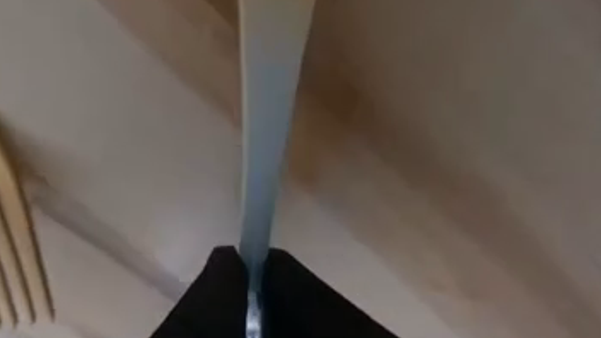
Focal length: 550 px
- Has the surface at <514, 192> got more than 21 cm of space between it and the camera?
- nope
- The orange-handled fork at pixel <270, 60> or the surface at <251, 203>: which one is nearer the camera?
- the orange-handled fork at pixel <270, 60>
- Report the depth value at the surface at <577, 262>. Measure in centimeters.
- roughly 11.2 cm
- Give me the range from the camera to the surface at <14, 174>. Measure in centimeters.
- roughly 10.6 cm
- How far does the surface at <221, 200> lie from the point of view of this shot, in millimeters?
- roughly 108 mm
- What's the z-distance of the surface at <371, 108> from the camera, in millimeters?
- roughly 91 mm
